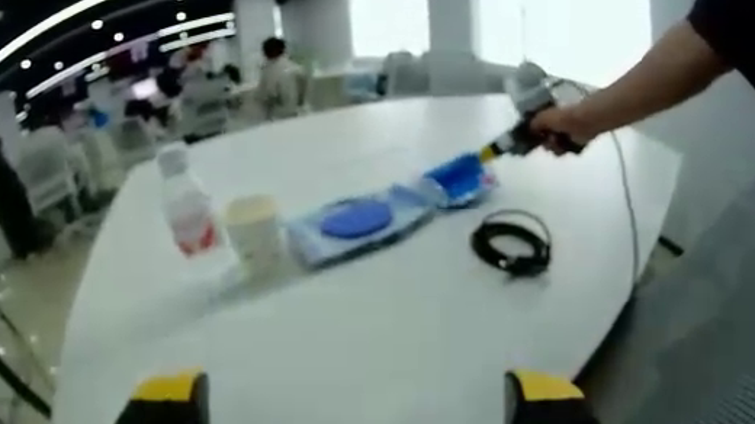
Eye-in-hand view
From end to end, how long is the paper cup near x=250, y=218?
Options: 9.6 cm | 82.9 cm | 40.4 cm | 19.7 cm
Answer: 9.6 cm
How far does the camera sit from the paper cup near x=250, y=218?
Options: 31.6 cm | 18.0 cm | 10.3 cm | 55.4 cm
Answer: 31.6 cm
